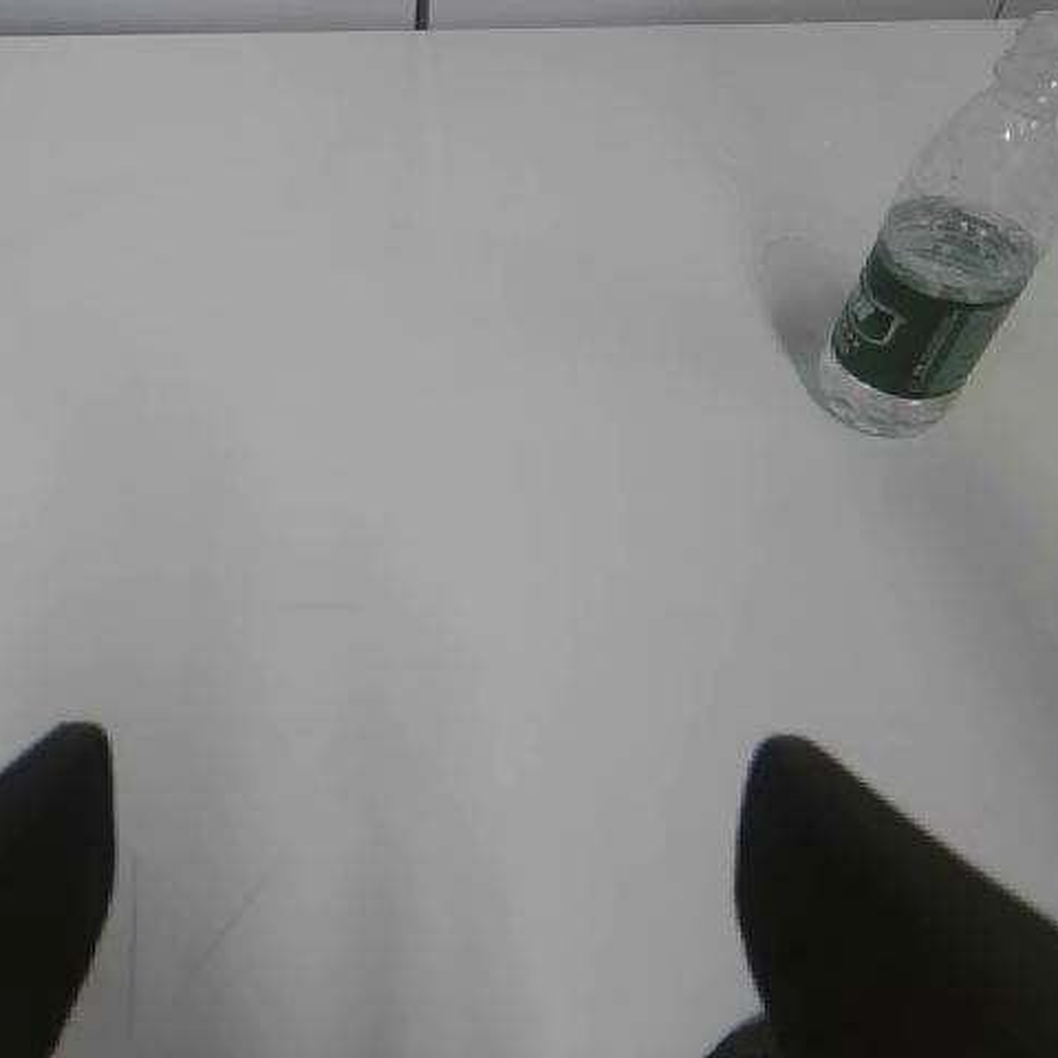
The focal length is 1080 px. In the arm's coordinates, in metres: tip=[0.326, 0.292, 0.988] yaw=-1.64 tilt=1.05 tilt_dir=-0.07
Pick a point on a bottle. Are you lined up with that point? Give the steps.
Bottle: at (942, 265)
Going straight down, the gripper lands: below the picture
Error right in the picture ≈ 0.189 m
Error up in the picture ≈ 0.268 m
Picture right, in the arm's axes = (cos(yaw), sin(yaw)) = (cos(-1.64), sin(-1.64)) = (-0.069, -0.998)
Picture up, in the arm's axes = (-sin(yaw), cos(yaw)) = (0.998, -0.069)
Move = error right * picture right + error up * picture up = 0.189 * (-0.069, -0.998) + 0.268 * (0.998, -0.069) = (0.254, -0.207) m
Target = tip + move = (0.326, 0.292) + (0.254, -0.207) = (0.580, 0.085) m
Length of the move = sqrt(0.254^2 + (-0.207)^2) = 0.328 m
Lined up (within 0.02 m)? 0.328 >= 0.02, so no
